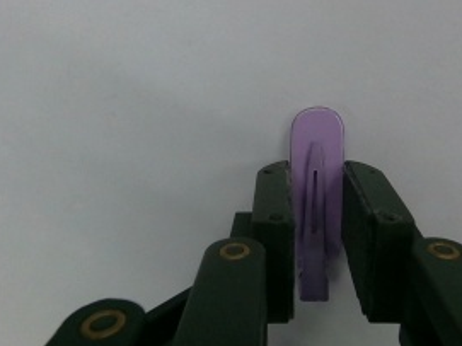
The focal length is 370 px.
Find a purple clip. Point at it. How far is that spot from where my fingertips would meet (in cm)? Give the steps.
Where the fingertips would meet: pixel (316, 195), depth ≈ 11.2 cm
Purple clip: pixel (316, 130), depth ≈ 9.6 cm
Ahead = object depth - fingertip depth = 9.6 - 11.2 = -1.6 cm
Right of the fingertips ≈ -0.1 cm
Down from the fingertips ≈ -1.8 cm
Straight-line distance = √(ahead² + right² + down²) = √((-1.6)² + (-0.1)² + (-1.8)²) = 2.4 cm
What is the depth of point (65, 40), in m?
0.107
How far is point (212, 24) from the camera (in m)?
0.107
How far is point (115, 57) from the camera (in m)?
0.107
